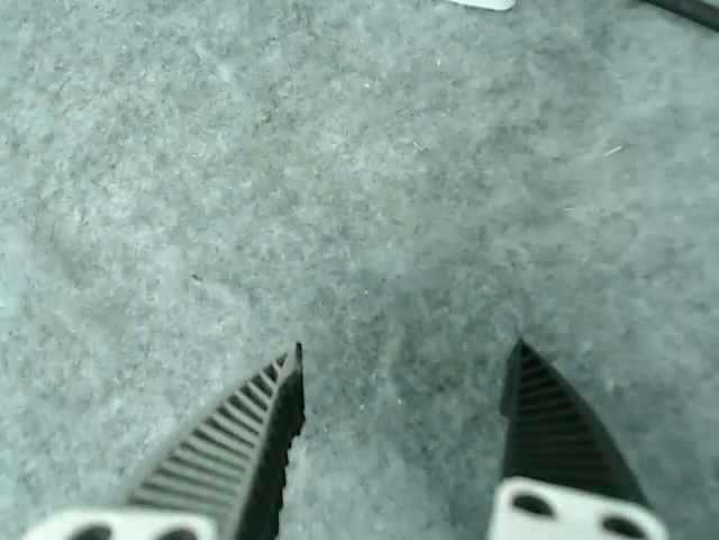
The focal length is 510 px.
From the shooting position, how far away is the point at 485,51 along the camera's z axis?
0.162 m

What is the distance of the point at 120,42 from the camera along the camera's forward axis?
0.204m

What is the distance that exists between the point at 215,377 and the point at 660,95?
0.516 feet

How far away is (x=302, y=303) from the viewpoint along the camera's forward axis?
0.523ft

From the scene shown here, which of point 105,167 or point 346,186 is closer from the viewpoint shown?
point 346,186

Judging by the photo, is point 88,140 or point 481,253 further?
point 88,140

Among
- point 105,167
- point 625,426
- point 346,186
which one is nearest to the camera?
point 625,426

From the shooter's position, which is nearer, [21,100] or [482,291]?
[482,291]

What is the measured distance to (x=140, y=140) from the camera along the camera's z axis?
0.190 metres

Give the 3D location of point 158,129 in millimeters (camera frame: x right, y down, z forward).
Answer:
(-74, -52, 189)

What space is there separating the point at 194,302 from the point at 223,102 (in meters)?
0.073

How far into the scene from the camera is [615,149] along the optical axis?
0.146 metres

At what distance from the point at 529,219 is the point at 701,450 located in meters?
0.072

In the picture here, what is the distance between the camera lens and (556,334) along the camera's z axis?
0.139 metres

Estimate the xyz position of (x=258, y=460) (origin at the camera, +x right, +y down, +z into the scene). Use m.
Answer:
(-0.017, 0.032, 0.086)

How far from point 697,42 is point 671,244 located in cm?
6.2

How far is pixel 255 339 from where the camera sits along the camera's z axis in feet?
0.528

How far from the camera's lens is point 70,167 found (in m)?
0.196

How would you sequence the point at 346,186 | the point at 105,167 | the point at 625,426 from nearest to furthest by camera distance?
the point at 625,426
the point at 346,186
the point at 105,167

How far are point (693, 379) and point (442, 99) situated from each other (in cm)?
10.6

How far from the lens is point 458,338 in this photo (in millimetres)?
145

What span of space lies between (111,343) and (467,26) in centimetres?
15.9

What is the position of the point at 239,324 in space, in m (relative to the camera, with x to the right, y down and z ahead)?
(-0.038, 0.017, 0.163)
